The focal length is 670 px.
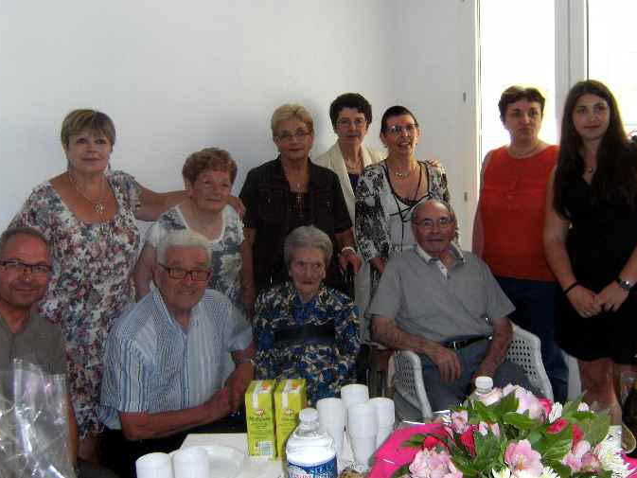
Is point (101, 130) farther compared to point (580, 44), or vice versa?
point (580, 44)

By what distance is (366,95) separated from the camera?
4560mm

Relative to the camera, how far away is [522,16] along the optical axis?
4.14m

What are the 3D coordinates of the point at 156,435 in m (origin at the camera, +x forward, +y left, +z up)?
(2.19, 0.53, -0.64)

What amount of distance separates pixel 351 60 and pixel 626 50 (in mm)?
1657

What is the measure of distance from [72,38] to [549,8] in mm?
2735

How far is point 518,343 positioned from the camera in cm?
286

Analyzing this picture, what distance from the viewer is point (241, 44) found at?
11.8 feet

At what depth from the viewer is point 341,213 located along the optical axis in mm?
3290

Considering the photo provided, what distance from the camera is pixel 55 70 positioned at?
267cm

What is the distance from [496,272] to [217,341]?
1.39 m

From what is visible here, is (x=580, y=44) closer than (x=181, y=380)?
No

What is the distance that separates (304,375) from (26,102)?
1.48 m

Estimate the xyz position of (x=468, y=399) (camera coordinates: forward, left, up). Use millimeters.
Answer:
(1176, -264, -282)

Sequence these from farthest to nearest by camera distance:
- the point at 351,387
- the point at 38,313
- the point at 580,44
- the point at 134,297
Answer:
1. the point at 580,44
2. the point at 134,297
3. the point at 38,313
4. the point at 351,387

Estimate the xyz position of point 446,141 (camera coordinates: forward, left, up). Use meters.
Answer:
(4.61, -0.88, 0.67)

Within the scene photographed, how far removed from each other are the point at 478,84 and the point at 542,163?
5.08 ft

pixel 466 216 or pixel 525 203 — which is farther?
pixel 466 216

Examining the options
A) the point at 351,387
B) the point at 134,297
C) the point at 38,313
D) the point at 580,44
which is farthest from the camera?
the point at 580,44

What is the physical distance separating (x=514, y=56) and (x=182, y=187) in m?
2.29

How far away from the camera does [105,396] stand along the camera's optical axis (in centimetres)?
222

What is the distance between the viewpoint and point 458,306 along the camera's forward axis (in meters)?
2.84

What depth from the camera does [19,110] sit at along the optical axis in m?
2.56
